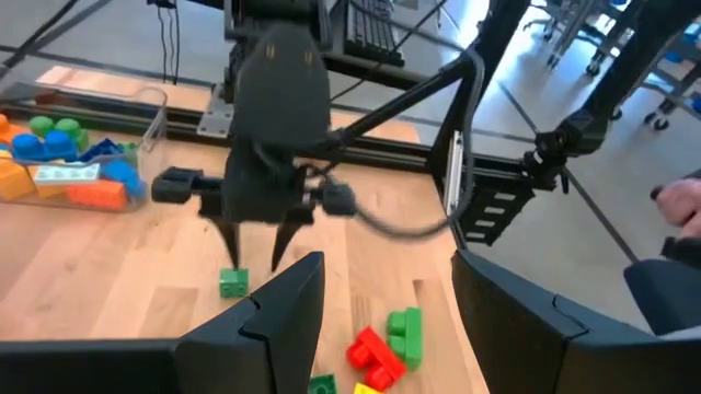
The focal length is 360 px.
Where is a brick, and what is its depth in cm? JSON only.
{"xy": [232, 286], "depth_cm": 41.9}
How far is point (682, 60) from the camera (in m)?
3.08
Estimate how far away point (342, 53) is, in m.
0.86
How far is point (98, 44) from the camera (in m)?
2.32
